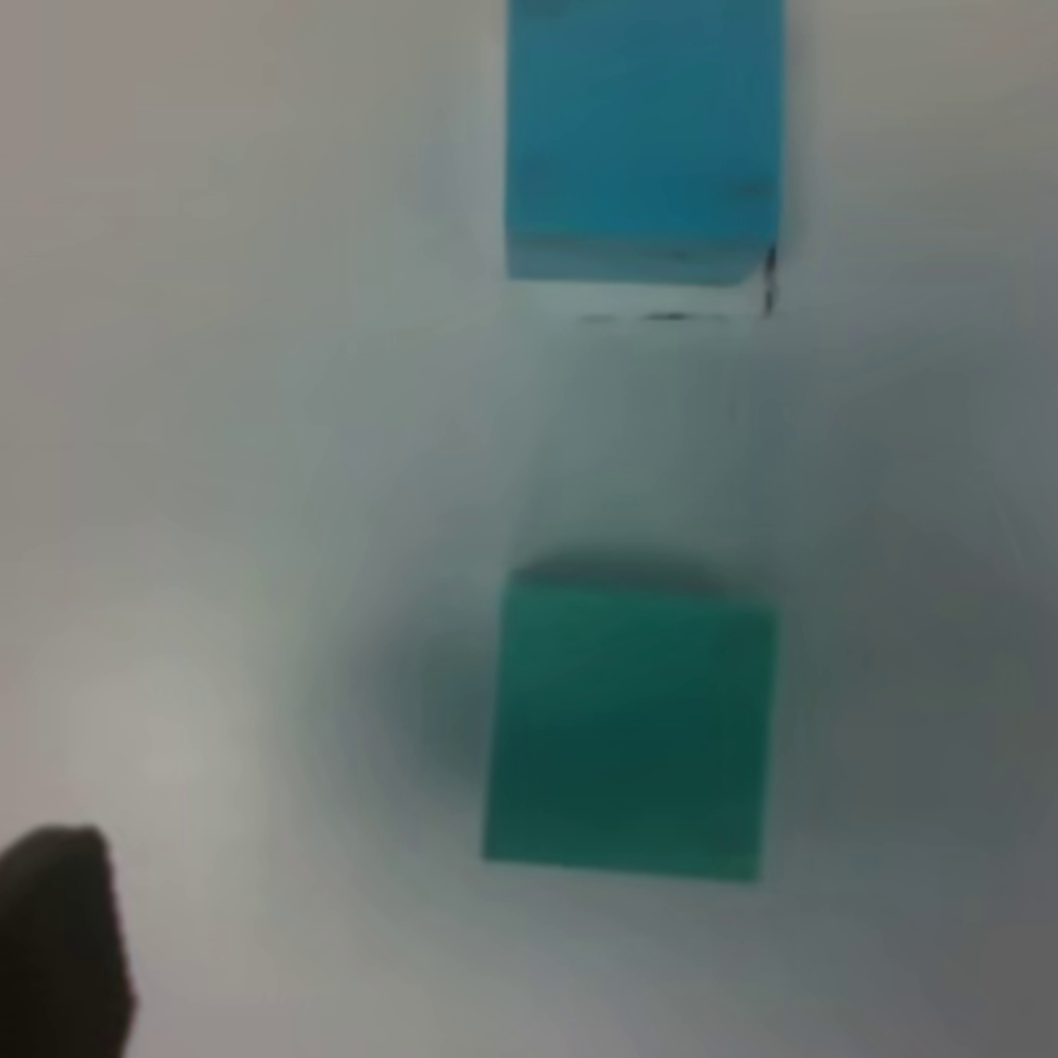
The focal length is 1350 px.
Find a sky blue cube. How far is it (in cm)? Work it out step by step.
Pixel: (645, 134)
Edge pixels: (507, 142), (781, 142)
Apparent span = 781 - 507 = 274 px
True span: about 4.0 cm
Distance from the camera = focal length * true span / apparent span = 1350 * 4.0 / 274 = 19.7 cm
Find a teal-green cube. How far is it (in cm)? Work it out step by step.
Pixel: (630, 730)
Edge pixels: (497, 712), (769, 735)
Apparent span = sqrt((769 - 497)^2 + (735 - 712)^2) = 273 px
True span: about 4.0 cm
Distance from the camera = focal length * true span / apparent span = 1350 * 4.0 / 273 = 19.8 cm
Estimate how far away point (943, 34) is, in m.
0.237
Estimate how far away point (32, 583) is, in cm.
22.7
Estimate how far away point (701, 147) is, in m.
0.196
